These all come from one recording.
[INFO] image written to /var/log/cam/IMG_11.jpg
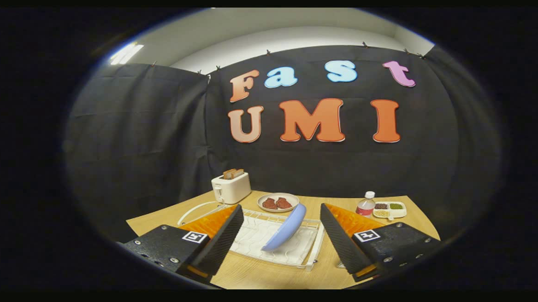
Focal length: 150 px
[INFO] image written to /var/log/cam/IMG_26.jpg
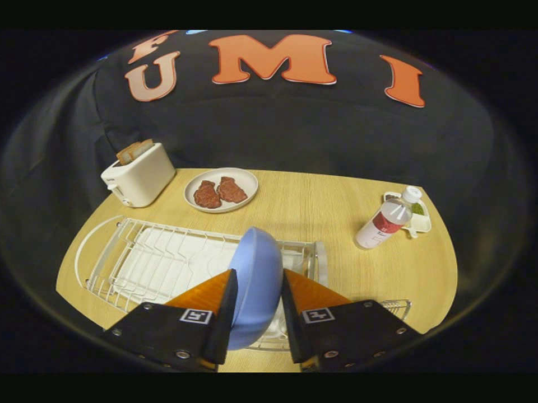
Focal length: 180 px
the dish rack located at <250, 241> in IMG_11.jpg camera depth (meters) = 0.386
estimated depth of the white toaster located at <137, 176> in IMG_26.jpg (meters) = 0.363
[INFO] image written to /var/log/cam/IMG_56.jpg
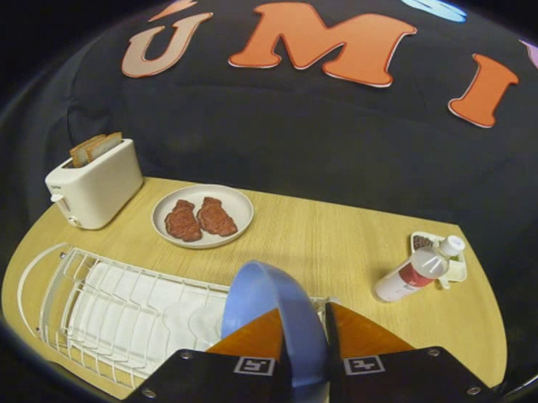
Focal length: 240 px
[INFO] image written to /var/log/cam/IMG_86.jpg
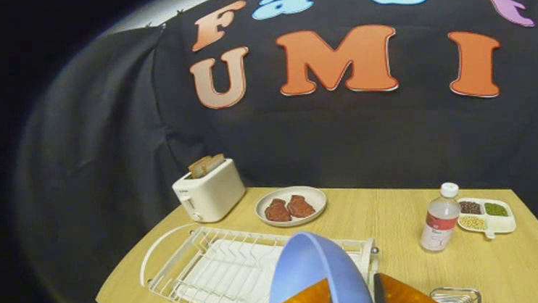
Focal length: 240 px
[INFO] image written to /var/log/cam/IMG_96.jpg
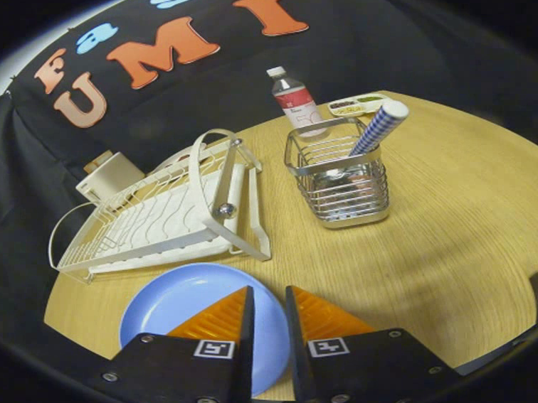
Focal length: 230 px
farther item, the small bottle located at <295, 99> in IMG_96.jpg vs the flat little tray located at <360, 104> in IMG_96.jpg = flat little tray
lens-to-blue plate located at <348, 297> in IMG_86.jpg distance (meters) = 0.083
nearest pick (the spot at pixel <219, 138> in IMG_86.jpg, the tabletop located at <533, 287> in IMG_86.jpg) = tabletop located at <533, 287> in IMG_86.jpg
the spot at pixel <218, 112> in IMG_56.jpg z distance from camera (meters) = 0.491
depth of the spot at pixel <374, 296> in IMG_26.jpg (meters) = 0.271
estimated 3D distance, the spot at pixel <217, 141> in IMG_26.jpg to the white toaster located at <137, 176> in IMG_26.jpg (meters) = 0.291
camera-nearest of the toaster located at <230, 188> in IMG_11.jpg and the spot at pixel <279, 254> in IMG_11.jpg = spot at pixel <279, 254> in IMG_11.jpg
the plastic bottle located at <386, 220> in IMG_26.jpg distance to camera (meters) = 0.260
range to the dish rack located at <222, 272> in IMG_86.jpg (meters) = 0.440
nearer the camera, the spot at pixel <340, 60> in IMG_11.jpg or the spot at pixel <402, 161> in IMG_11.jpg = spot at pixel <402, 161> in IMG_11.jpg
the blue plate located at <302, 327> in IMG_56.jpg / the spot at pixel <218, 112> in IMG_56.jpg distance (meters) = 0.512
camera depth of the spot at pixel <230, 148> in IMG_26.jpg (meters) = 0.570
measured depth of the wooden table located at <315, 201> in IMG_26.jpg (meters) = 0.447
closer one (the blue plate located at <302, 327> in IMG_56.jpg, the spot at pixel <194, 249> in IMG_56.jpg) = blue plate located at <302, 327> in IMG_56.jpg
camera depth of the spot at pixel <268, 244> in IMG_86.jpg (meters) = 0.495
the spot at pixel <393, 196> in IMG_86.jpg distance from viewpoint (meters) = 0.569
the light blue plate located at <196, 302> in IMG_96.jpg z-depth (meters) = 0.224
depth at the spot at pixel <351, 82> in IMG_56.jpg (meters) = 0.390
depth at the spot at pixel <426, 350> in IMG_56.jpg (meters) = 0.058
